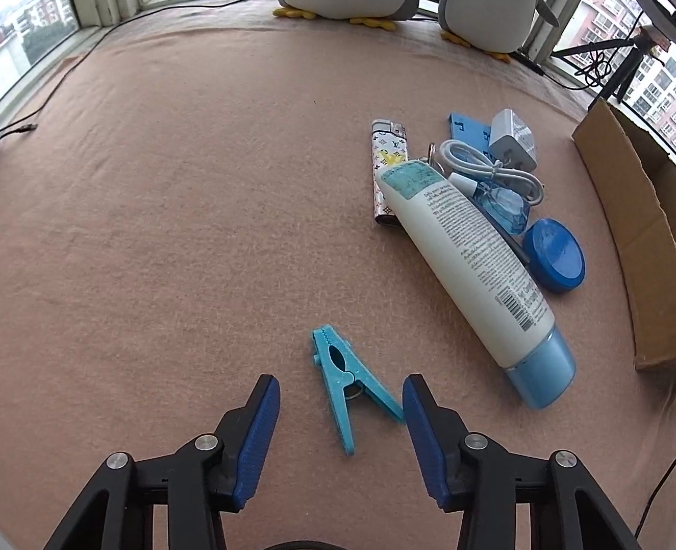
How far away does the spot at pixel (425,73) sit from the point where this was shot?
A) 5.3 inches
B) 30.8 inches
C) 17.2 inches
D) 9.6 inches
D
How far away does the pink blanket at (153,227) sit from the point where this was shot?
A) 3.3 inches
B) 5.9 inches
B
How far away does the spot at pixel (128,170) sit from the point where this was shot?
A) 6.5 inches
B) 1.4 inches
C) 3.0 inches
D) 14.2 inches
A
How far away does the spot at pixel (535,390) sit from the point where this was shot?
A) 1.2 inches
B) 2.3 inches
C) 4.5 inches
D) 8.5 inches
C
